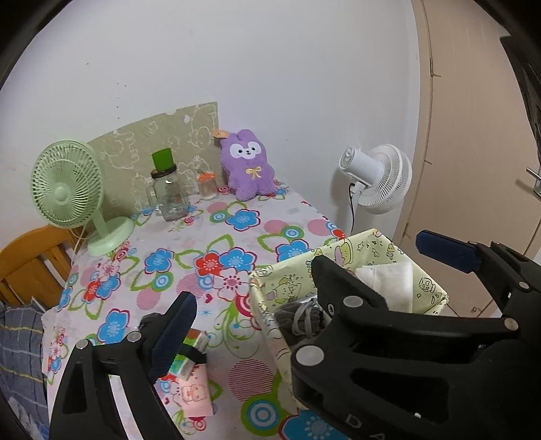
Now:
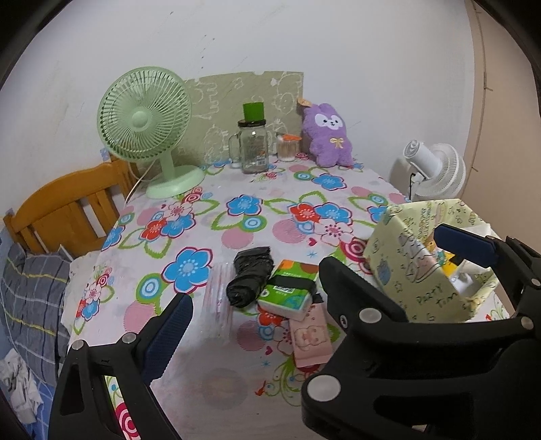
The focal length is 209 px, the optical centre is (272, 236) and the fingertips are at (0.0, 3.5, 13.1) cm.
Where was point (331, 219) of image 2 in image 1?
[232, 268]
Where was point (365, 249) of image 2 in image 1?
[251, 307]
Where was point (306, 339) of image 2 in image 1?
[190, 396]
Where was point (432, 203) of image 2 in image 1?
[325, 248]
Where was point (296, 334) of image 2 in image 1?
[182, 391]
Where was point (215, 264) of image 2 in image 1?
[131, 326]
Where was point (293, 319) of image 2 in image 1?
[180, 378]
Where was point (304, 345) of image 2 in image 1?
[188, 400]
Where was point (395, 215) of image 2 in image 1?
[254, 285]
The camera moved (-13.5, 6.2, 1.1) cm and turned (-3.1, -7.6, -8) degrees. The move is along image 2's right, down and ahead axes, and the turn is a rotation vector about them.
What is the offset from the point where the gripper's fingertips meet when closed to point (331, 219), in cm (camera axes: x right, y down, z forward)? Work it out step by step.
Same point in image 1: (232, 268)
Lens distortion: small
Without the rotation = (232, 268) rotated by (3.1, 7.6, 8) degrees = (257, 252)
Shift in x = 257 - 331 = -74 px
Pixels from centre = 257 - 272 = -15 px
Depth = (focal length * move right - pixels from centre * move ahead) / shift = (209 * (-13.5) - (-15) * 1.1) / (-74) = (-2821.5 - (-16.5)) / (-74) = -2805 / (-74) = 37.9 cm
Right of the camera ≈ 10.9 cm
Down from the camera ≈ -3.2 cm
Offset = (right, down, depth) - fingertips = (10.9, -3.2, 37.9) - (0.0, 3.5, 13.1) = (10.9, -6.7, 24.8) cm
Between the fingers? no
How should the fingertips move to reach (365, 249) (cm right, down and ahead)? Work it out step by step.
Same point in image 1: (251, 307)
Lens distortion: too large to triangulate
Estimated depth ≈ 27.0 cm
Right of the camera ≈ 12.9 cm
Down from the camera ≈ 1.9 cm
Offset = (right, down, depth) - fingertips = (12.9, 1.9, 27.0) - (0.0, 3.5, 13.1) = (12.9, -1.6, 13.9) cm
Between the fingers? no
